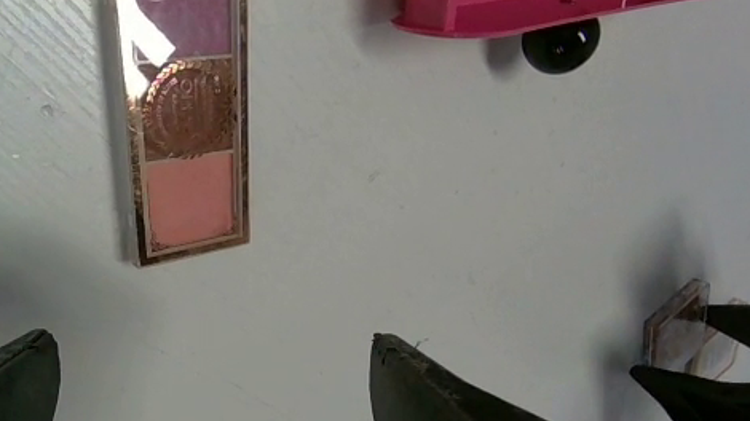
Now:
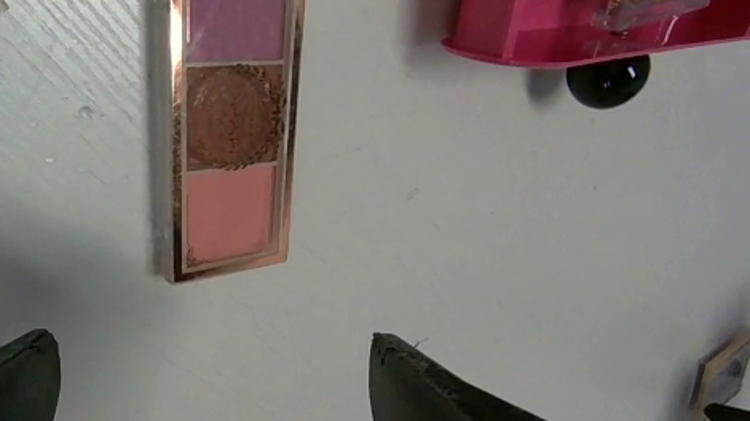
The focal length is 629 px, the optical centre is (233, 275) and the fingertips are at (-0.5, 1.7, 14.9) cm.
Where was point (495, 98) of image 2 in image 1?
[452, 70]
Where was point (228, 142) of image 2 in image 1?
[184, 133]
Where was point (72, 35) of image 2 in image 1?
[30, 40]
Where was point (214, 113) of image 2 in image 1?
[167, 106]
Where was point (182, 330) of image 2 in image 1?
[154, 313]
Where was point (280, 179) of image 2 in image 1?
[236, 166]
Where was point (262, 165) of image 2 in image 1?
[218, 153]
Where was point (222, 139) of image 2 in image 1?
[177, 130]
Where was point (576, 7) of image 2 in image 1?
out of view
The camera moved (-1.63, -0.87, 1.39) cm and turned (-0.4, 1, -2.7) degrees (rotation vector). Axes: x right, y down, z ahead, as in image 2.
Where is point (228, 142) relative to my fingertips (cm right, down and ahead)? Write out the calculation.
Match in image 1: (184, 133)
Lens distortion: small
Corrected for the turn = (184, 133) rotated by (0.4, -1, 2.7) degrees = (180, 126)
Shift in x = 180 - 228 = -48 px
Pixels from centre = 180 - 233 = -53 px
Depth = (focal length × move right - pixels from centre × move ahead) / shift = (629 × (-1.63) - (-53) × 1.39) / (-48) = (-1025.27 - (-73.67)) / (-48) = -951.6 / (-48) = 19.8 cm
Right of the camera = (x - centre x) × depth / focal length = (228 - 233) × 19.8 / 629 = -0.2 cm
Down from the camera = (y - centre y) × depth / focal length = (142 - 275) × 19.8 / 629 = -4.2 cm
From the fingertips = (right, down, depth) - fingertips = (-0.2, -4.2, 19.8) - (-0.5, 1.7, 14.9) = (0.3, -5.9, 4.9) cm
If I closed now, would that point be between the fingertips? no
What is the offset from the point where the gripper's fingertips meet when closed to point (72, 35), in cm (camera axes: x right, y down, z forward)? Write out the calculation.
Match in image 1: (30, 40)
Lens distortion: small
Corrected for the turn = (30, 40) rotated by (0.4, -1, 2.7) degrees = (29, 24)
Shift in x = 29 - 72 = -43 px
Pixels from centre = 29 - 233 = -204 px
Depth = (focal length × move right - pixels from centre × move ahead) / shift = (629 × (-1.63) - (-204) × 1.39) / (-43) = (-1025.27 - (-283.56)) / (-43) = -741.71 / (-43) = 17.2 cm
Right of the camera = (x - centre x) × depth / focal length = (72 - 233) × 17.2 / 629 = -4.4 cm
Down from the camera = (y - centre y) × depth / focal length = (35 - 275) × 17.2 / 629 = -6.6 cm
From the fingertips = (right, down, depth) - fingertips = (-4.4, -6.6, 17.2) - (-0.5, 1.7, 14.9) = (-3.9, -8.3, 2.3) cm
If I closed now, would that point be between the fingertips? no
